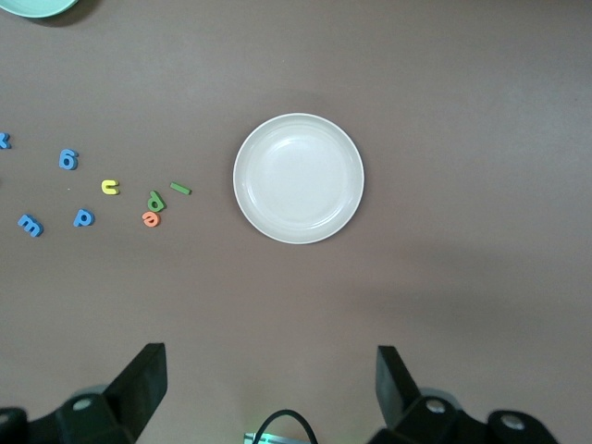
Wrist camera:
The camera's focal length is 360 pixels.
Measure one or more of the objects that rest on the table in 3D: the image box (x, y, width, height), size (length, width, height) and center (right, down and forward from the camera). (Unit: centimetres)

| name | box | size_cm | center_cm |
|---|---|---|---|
| white plate | [233, 114, 131, 130] | [19.5, 19.5, 1.9] | [0.4, -6.5, 56.0] |

